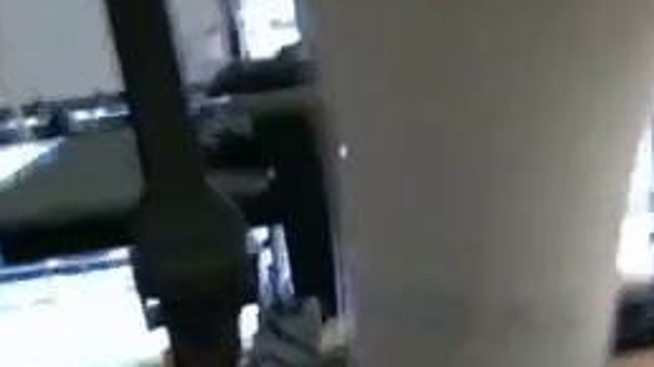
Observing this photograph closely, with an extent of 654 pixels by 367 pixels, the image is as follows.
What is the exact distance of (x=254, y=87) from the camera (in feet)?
3.138

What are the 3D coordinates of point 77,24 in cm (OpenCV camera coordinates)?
(-74.7, -47.6, 265.3)

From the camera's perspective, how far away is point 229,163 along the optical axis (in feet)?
3.123

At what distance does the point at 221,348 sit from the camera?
58.4 centimetres

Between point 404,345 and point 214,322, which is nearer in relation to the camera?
point 404,345

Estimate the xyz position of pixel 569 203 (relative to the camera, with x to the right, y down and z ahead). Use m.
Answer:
(0.022, 0.002, 0.073)

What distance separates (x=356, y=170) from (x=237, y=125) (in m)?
0.866

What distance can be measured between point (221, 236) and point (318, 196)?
361 millimetres

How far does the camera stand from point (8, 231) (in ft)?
2.991

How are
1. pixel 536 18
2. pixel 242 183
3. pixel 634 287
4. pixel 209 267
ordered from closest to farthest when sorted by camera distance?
1. pixel 536 18
2. pixel 209 267
3. pixel 634 287
4. pixel 242 183

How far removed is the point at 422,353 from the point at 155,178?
1.553 ft

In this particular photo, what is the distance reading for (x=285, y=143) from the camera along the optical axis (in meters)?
0.910

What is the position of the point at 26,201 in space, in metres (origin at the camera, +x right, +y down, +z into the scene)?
(-0.330, 0.023, 0.955)

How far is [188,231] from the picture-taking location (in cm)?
54.9

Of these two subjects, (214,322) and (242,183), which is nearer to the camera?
(214,322)

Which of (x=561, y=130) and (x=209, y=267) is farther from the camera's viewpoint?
(x=209, y=267)

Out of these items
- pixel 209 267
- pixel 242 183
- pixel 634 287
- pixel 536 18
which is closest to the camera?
pixel 536 18

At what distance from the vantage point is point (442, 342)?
81mm

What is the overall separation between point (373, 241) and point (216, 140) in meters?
0.877

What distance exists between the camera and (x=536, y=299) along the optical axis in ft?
0.253

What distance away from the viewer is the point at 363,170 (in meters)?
0.077

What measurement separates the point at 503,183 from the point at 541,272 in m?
0.010
